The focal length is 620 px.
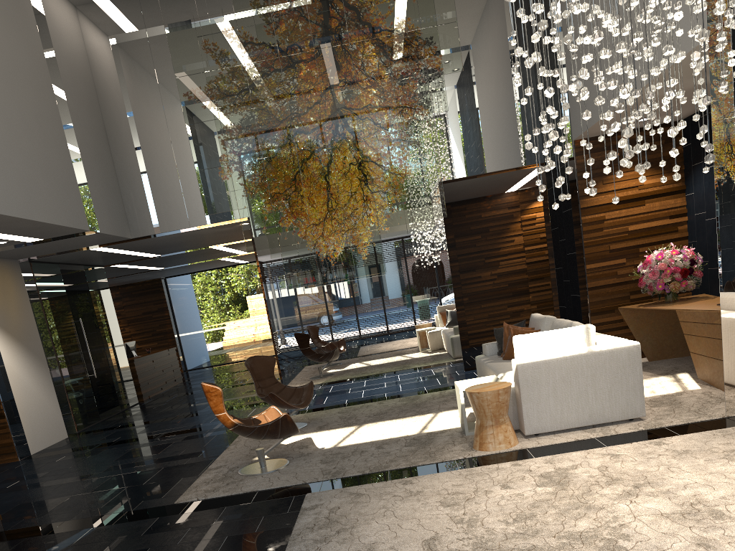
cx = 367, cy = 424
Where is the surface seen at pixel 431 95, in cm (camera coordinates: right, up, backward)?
(90, 462, -871)

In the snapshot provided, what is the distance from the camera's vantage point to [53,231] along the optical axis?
7498 mm

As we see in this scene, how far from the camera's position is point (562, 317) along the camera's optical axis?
9221mm

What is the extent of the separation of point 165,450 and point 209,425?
1257 millimetres

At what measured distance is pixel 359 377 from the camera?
961 cm

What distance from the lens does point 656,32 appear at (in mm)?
2753

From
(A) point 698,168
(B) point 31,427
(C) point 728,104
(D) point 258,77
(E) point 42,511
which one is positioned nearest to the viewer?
(C) point 728,104

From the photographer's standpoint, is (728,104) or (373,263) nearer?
(728,104)

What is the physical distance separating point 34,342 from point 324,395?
14.7 ft

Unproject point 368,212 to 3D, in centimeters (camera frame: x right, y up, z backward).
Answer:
(1, 280, -819)

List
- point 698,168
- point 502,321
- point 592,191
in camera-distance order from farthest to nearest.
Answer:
1. point 502,321
2. point 698,168
3. point 592,191

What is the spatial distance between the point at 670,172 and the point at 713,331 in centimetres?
279

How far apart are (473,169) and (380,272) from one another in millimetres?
2179

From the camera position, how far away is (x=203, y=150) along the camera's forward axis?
8.07m

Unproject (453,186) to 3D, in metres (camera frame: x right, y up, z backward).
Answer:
(1.36, 3.74, -9.74)

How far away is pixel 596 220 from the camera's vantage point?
25.2ft

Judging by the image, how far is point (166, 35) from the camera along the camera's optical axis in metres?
7.79

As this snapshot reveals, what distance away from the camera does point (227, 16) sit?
8549 millimetres

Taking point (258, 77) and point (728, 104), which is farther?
point (258, 77)

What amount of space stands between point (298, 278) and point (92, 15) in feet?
15.4

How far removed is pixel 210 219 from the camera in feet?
30.0

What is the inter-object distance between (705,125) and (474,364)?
6.66m

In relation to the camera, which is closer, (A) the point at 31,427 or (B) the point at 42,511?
(B) the point at 42,511
